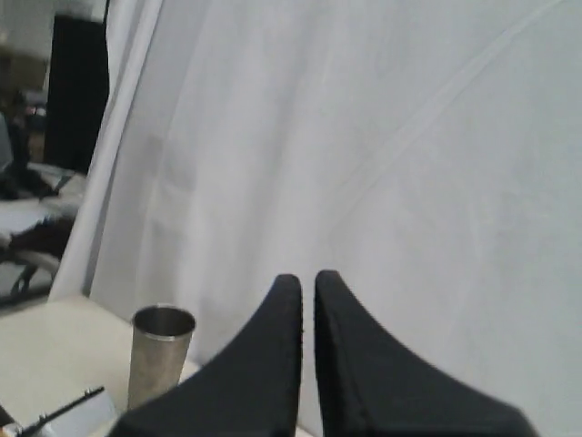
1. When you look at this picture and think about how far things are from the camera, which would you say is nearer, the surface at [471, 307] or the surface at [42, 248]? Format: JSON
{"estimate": "surface at [471, 307]"}
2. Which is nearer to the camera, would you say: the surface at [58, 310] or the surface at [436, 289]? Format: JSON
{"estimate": "surface at [436, 289]"}
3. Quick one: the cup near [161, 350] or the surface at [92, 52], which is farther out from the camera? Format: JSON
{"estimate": "surface at [92, 52]"}
